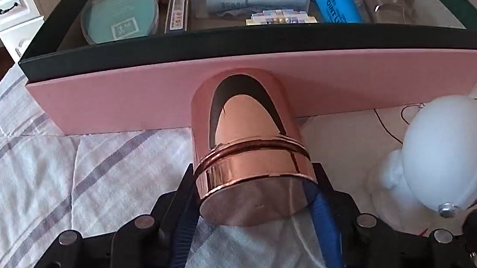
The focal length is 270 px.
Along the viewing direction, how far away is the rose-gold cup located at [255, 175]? I'd estimate 8.4 centimetres.
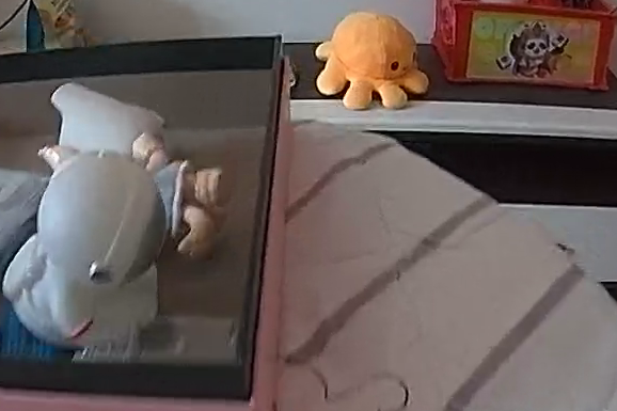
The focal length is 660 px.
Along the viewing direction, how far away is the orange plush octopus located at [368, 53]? I'd estimate 105.2 centimetres.
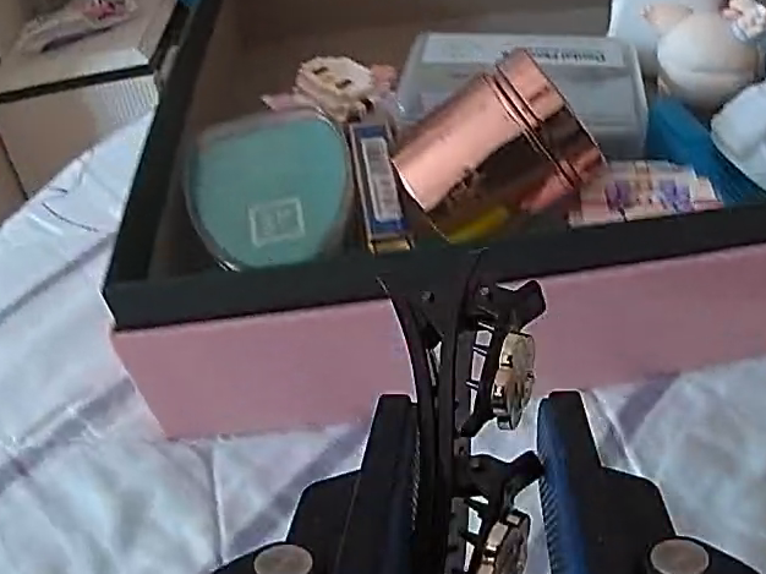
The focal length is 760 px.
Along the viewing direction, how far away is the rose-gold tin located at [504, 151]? I'd estimate 21.6 centimetres.
